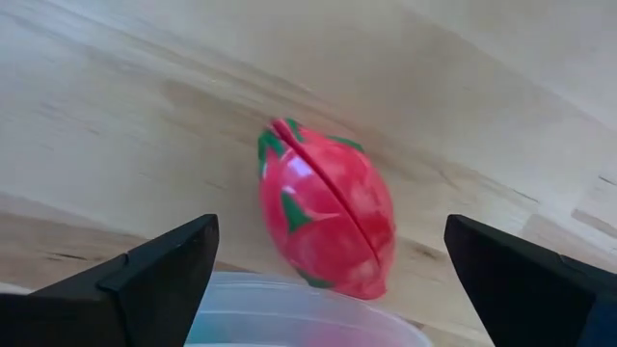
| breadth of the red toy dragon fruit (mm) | 49 |
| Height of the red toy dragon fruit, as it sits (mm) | 46 |
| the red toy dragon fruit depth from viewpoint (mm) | 108 |
